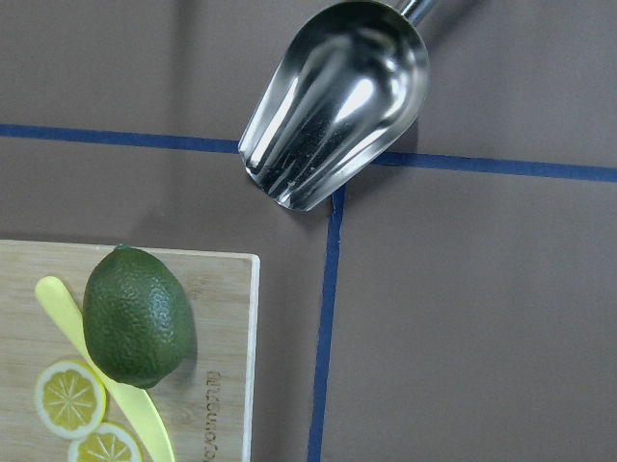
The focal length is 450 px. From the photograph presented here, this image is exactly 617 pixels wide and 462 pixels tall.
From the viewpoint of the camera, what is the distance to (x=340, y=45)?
0.300 m

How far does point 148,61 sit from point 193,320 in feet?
0.667

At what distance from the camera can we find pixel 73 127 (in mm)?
352

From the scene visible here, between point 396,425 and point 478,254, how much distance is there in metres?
0.140

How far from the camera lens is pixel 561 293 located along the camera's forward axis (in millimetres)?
319

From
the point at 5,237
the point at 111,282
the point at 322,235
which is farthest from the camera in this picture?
the point at 5,237

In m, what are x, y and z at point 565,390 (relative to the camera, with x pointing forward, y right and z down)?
(0.319, 0.183, 0.116)

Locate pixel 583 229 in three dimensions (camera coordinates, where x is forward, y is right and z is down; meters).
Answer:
(0.317, 0.195, 0.000)

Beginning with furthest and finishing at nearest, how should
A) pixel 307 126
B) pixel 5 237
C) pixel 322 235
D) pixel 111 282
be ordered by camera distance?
pixel 5 237, pixel 322 235, pixel 307 126, pixel 111 282

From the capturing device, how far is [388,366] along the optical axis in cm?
33.0

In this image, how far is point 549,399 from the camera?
320mm

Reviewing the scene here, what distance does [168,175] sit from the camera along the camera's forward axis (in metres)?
0.345

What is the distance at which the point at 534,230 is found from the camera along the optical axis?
0.320 m

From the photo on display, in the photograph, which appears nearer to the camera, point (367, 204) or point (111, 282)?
point (111, 282)

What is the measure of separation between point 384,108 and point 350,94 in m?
0.025

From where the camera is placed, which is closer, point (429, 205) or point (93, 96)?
point (429, 205)

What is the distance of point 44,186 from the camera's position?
1.161ft

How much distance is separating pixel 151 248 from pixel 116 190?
5.5cm

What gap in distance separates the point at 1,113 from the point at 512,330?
16.95 inches

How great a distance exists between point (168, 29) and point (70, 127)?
0.358ft

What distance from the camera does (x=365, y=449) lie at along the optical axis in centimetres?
33.2

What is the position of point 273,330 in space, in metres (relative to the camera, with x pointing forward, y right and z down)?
(0.337, -0.028, 0.077)

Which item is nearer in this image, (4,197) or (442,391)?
(442,391)
